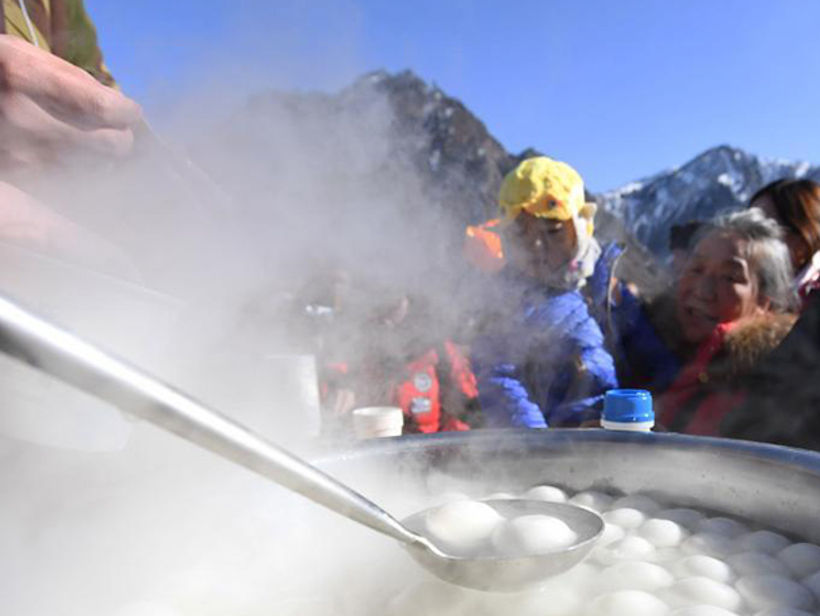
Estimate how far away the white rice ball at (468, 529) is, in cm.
23.7
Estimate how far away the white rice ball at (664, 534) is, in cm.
26.2
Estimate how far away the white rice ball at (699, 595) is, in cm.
21.5
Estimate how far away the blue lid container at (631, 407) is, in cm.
37.8
